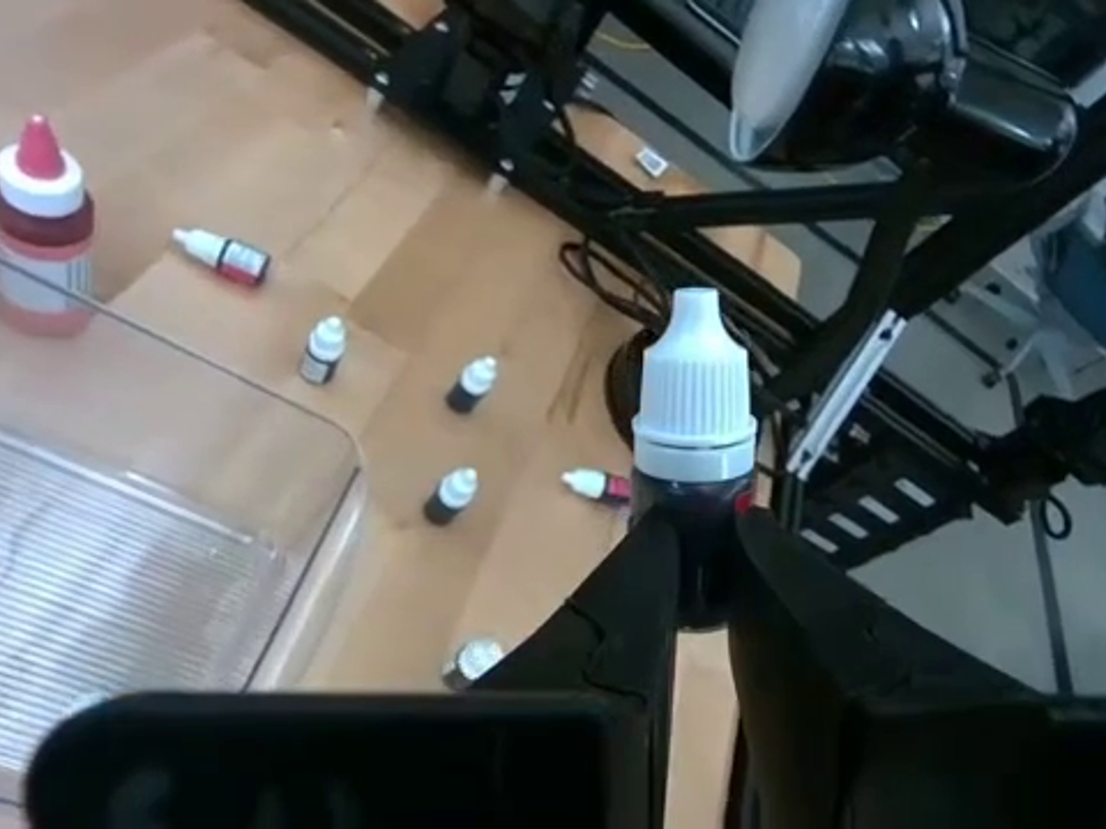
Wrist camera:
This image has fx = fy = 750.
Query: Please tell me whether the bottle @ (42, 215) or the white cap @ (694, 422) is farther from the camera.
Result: bottle
